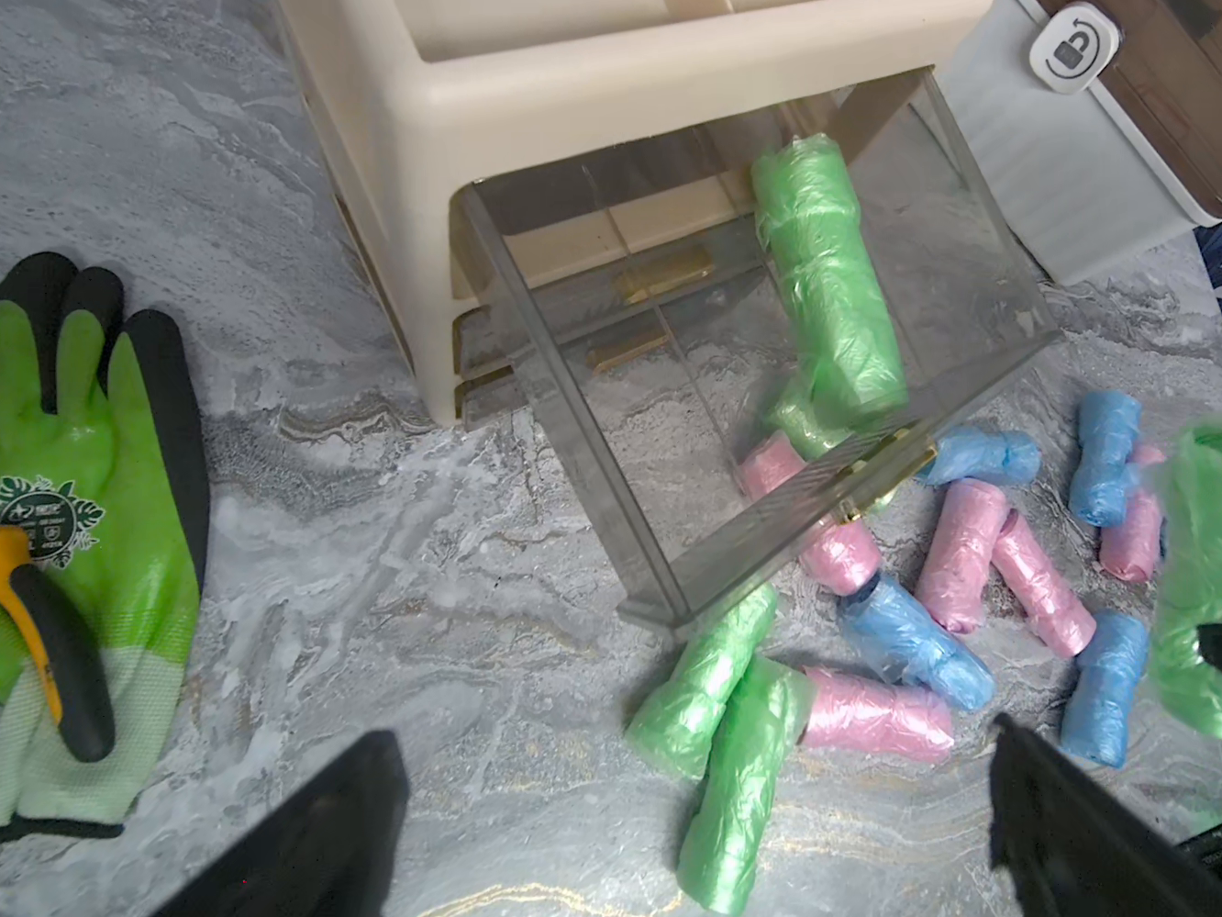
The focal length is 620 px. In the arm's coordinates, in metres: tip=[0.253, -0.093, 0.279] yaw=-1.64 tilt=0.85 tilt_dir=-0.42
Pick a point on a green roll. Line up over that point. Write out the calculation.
Green roll: pixel (761, 729)
Where the gripper would land: (523, 674)
Error right in the picture ≈ 0.126 m
Error up in the picture ≈ -0.027 m
Picture right, in the arm's axes = (cos(yaw), sin(yaw)) = (cos(-1.64), sin(-1.64)) = (-0.069, -0.998)
Picture up, in the arm's axes = (-sin(yaw), cos(yaw)) = (0.998, -0.069)
Move = error right * picture right + error up * picture up = 0.126 * (-0.069, -0.998) + (-0.027) * (0.998, -0.069) = (-0.036, -0.124) m
Target = tip + move = (0.253, -0.093) + (-0.036, -0.124) = (0.217, -0.217) m
Length of the move = sqrt((-0.036)^2 + (-0.124)^2) = 0.129 m
Already lined up (within 0.02 m)? 0.129 >= 0.02, so no
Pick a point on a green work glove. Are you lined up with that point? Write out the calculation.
Green work glove: pixel (71, 396)
Where the gripper would land: (523, 674)
Error right in the picture ≈ -0.213 m
Error up in the picture ≈ 0.119 m
Picture right, in the arm's axes = (cos(yaw), sin(yaw)) = (cos(-1.64), sin(-1.64)) = (-0.069, -0.998)
Picture up, in the arm's axes = (-sin(yaw), cos(yaw)) = (0.998, -0.069)
Move = error right * picture right + error up * picture up = -0.213 * (-0.069, -0.998) + 0.119 * (0.998, -0.069) = (0.133, 0.204) m
Target = tip + move = (0.253, -0.093) + (0.133, 0.204) = (0.386, 0.111) m
Length of the move = sqrt(0.133^2 + 0.204^2) = 0.244 m
Lined up (within 0.02 m)? 0.244 >= 0.02, so no
